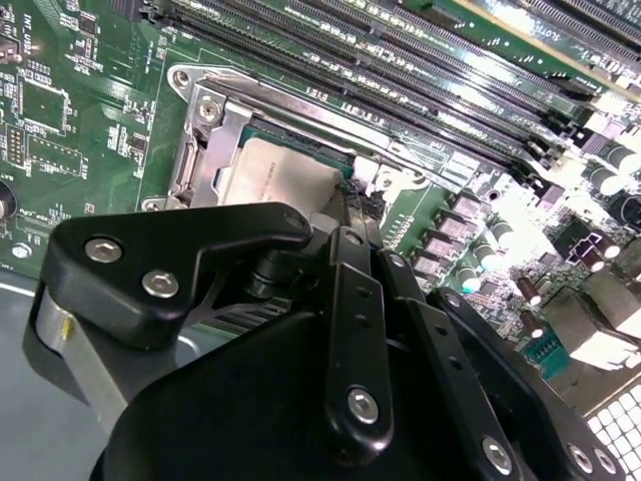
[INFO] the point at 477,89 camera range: 0.135 m
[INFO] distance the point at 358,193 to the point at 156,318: 0.101 m
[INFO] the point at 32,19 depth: 0.129 m
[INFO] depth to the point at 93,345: 0.067 m
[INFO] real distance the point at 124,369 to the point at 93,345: 0.007 m
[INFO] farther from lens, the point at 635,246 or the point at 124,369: The point at 635,246
